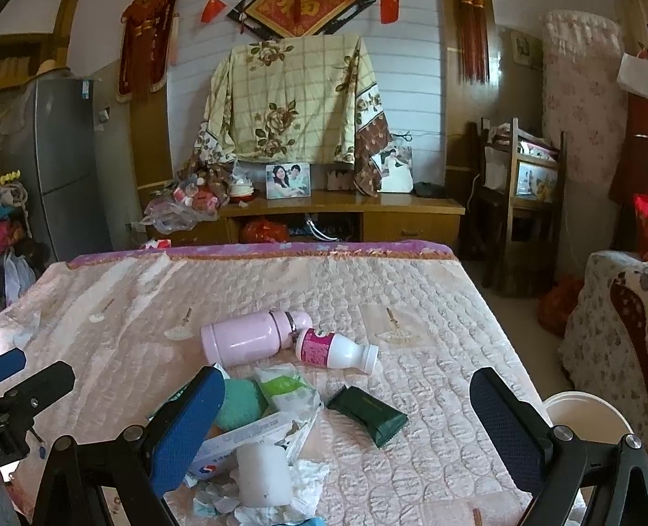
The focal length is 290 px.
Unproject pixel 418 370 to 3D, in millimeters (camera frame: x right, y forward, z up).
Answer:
(132, 377, -149)

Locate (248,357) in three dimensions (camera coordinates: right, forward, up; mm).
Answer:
(-107, 384, -129)

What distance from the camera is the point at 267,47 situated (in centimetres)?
129.8

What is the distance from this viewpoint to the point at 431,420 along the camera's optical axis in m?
0.297

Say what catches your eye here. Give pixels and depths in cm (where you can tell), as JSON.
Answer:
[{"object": "wooden cabinet", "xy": [340, 216], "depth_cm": 161.3}, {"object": "white bucket", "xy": [587, 417]}, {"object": "dark green packet", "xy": [369, 413], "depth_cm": 29.3}, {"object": "white cylinder", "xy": [264, 475], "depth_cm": 19.1}, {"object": "fridge", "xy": [54, 164]}]

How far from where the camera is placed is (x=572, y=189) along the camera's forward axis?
111.0cm

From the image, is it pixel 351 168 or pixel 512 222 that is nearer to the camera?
pixel 512 222

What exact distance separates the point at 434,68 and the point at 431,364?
5.694ft

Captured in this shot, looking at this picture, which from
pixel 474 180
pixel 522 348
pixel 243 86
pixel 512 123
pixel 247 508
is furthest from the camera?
pixel 474 180

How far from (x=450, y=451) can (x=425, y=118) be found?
1.729 meters

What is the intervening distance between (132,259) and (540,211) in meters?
1.798

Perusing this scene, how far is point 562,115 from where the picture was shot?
106.9 cm

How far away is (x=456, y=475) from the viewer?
0.222 metres

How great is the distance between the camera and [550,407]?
0.358m

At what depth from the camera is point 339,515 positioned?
0.200m

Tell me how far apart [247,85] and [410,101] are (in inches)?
36.87

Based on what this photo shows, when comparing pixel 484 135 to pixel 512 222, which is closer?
pixel 512 222

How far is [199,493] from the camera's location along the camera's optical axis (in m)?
0.199
